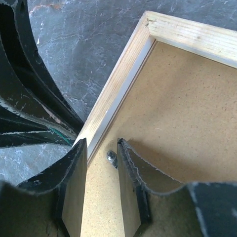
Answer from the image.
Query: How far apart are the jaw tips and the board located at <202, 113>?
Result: About 2.6 in.
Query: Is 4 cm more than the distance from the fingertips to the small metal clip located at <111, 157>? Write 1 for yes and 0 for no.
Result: 1
